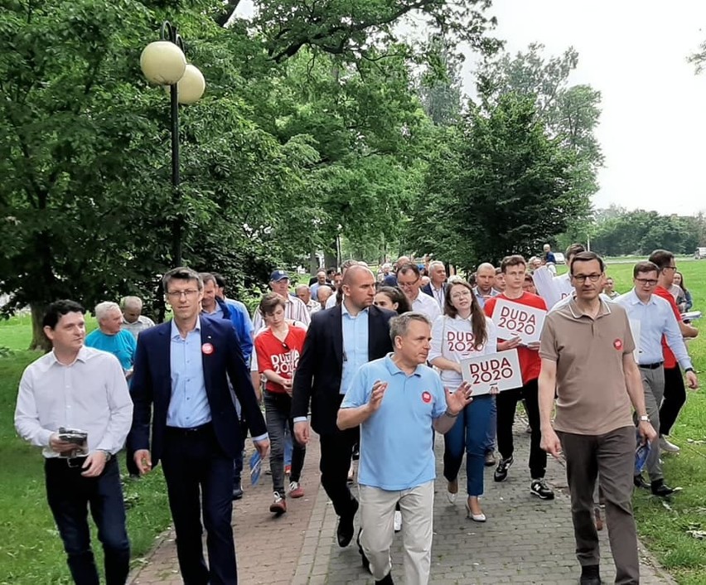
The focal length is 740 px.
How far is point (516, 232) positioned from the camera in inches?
836

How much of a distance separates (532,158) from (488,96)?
3.52m

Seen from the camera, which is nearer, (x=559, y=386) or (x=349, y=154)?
(x=559, y=386)

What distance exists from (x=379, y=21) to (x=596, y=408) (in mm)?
18886

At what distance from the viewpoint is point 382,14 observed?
2117cm

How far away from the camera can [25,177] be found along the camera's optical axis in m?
10.4

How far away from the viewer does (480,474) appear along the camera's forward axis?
6.33m

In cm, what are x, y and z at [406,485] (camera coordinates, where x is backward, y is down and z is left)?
(-438, 114, -32)

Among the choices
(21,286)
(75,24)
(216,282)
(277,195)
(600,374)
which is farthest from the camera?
(277,195)

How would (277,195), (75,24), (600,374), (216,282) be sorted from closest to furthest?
(600,374), (216,282), (75,24), (277,195)

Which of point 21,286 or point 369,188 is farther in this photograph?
point 369,188

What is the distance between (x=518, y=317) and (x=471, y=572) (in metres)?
2.74

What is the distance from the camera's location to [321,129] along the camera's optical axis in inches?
978

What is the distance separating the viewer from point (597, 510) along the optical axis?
6137 mm

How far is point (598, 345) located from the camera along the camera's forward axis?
477 cm

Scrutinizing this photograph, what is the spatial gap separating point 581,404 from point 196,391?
2.44 metres

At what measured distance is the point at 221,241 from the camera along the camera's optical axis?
503 inches

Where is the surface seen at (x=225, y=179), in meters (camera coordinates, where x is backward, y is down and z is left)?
(-12.13, -1.85, 2.08)

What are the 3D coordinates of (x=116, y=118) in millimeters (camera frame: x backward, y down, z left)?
(-9984, -2337, 3185)

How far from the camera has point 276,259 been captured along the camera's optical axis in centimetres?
1596

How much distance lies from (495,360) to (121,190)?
21.1 ft

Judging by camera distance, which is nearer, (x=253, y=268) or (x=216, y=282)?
(x=216, y=282)

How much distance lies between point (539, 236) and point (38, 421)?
61.1 feet
